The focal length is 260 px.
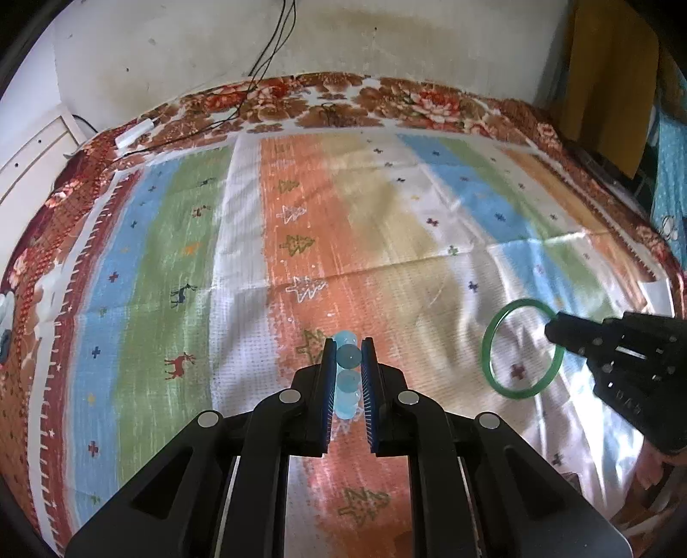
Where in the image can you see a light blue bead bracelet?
(347, 356)

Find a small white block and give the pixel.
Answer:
[135,130]

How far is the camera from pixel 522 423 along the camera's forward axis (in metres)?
0.19

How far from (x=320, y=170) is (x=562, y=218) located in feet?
1.72

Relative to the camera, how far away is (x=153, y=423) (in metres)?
0.17

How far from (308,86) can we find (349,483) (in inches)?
36.33

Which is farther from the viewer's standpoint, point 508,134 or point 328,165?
point 508,134

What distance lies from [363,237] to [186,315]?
0.23 meters

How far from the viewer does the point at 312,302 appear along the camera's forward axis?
0.27 m

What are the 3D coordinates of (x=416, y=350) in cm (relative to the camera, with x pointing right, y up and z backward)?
(6.5, -6.3, -24.0)

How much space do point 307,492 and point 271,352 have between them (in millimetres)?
128

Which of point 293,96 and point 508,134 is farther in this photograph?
point 508,134

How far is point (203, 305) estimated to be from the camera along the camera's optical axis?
248 mm

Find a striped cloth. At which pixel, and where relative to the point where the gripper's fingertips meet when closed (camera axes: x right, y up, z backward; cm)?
(241, 266), offset (-12.2, 5.4, -15.4)

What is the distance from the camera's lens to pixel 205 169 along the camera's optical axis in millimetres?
415

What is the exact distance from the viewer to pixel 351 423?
19.5 cm

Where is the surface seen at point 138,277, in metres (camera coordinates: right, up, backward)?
(-0.270, 0.008, -0.260)

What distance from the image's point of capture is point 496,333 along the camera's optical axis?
252mm

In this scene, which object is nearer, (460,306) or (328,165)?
(460,306)

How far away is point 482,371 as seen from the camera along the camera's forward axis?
0.23 m
